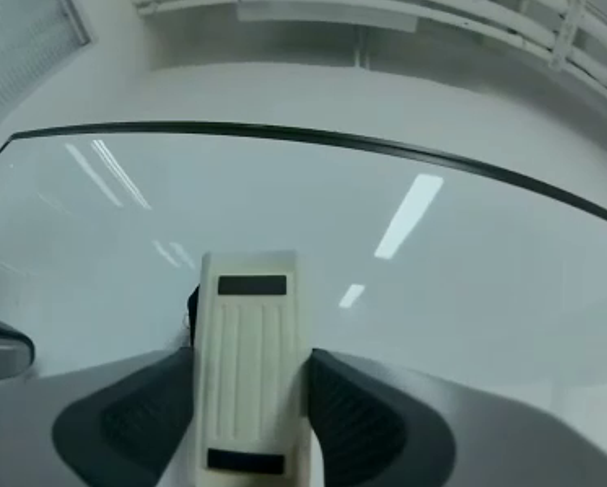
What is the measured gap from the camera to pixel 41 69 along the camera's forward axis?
1.502 feet

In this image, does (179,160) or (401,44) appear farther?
(401,44)

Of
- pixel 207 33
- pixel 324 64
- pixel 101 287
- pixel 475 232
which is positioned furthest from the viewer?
pixel 207 33

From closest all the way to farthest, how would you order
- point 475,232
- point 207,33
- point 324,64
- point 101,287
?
point 101,287
point 475,232
point 324,64
point 207,33

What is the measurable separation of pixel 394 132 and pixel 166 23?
146.0 centimetres

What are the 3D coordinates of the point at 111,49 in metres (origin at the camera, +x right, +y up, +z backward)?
(-0.858, 0.926, -0.725)

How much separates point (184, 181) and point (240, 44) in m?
1.390

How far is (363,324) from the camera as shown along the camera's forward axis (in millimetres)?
165

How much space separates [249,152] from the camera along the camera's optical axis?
0.773 feet

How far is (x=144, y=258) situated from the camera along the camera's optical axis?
17.6 cm

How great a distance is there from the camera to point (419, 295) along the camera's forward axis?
0.581ft

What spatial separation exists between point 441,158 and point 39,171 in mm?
528

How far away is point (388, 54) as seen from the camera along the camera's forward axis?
1.060 m

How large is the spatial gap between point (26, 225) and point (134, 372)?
0.304m

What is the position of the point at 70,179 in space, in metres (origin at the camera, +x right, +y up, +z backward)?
(-0.286, 0.078, -0.214)

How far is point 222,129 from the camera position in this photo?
0.828ft

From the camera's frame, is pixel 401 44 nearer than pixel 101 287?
No

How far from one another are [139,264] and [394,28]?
1362mm

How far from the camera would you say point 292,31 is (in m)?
1.180

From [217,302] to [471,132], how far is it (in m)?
1.025

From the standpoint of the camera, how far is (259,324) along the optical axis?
0.094m

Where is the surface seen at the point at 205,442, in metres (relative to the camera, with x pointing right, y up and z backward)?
(-0.035, -0.082, -0.079)

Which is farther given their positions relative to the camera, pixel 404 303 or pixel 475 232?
pixel 475 232
